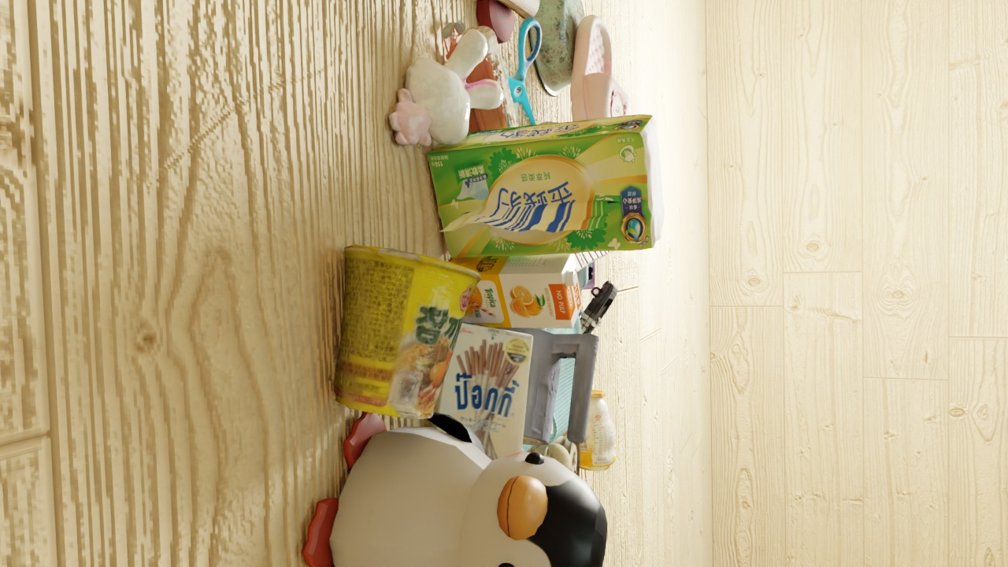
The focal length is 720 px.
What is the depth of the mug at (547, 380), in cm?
70.9
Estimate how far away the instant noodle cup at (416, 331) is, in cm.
50.5
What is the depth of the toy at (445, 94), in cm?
61.0
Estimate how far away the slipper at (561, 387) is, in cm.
86.9
